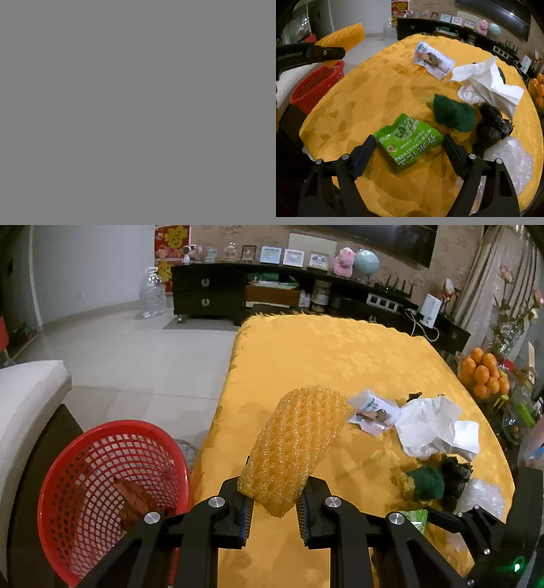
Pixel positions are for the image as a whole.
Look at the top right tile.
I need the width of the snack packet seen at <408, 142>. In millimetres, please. 52
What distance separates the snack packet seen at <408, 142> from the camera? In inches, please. 4.0
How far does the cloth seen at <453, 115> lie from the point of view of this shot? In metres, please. 0.110
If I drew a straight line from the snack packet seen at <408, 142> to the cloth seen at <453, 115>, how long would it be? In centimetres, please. 5.8
